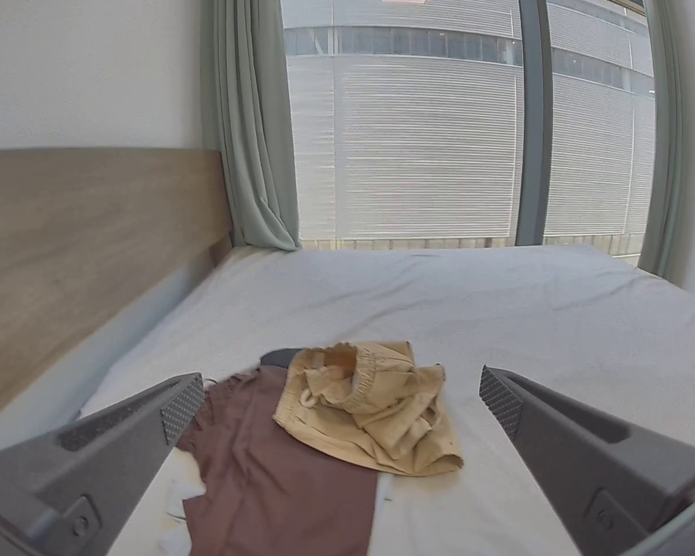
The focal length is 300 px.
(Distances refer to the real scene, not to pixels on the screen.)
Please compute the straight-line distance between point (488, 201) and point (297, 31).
Looks like 135.4 cm.

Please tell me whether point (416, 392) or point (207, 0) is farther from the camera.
Point (207, 0) is further away.

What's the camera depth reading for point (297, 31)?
Its depth is about 114.7 cm.

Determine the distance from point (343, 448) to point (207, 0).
roughly 169.7 cm

